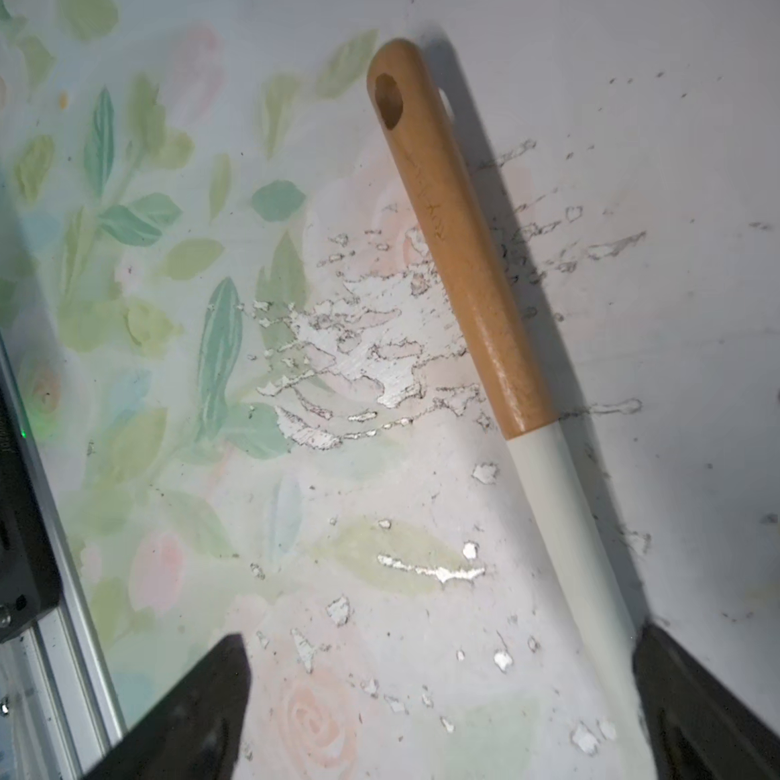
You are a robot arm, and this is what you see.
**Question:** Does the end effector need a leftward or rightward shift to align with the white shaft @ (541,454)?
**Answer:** right

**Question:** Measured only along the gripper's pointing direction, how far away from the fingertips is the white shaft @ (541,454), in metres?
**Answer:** 0.048

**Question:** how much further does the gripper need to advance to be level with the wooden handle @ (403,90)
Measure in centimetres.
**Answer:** 10.1

